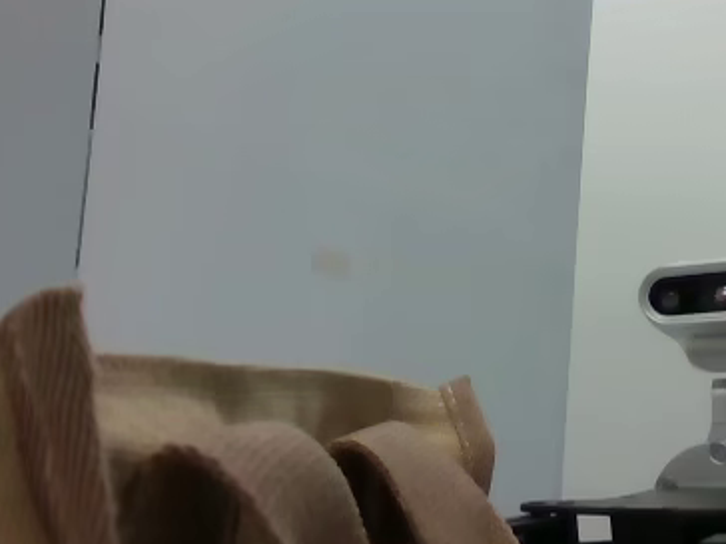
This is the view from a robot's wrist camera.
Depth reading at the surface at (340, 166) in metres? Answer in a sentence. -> The surface at (340, 166) sits 1.003 m from the camera.
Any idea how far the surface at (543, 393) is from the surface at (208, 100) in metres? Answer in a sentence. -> The surface at (543, 393) and the surface at (208, 100) are 0.373 m apart.
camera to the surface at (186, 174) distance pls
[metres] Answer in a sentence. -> The surface at (186, 174) lies at roughly 0.983 m from the camera.
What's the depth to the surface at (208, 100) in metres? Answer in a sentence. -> The camera is separated from the surface at (208, 100) by 0.984 m.
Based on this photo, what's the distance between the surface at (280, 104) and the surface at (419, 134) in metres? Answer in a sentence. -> In the real scene, the surface at (280, 104) and the surface at (419, 134) are separated by 0.120 m, point to point.
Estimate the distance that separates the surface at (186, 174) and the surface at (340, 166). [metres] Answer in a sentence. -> The direct distance between the surface at (186, 174) and the surface at (340, 166) works out to 0.127 m.
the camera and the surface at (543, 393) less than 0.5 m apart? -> no
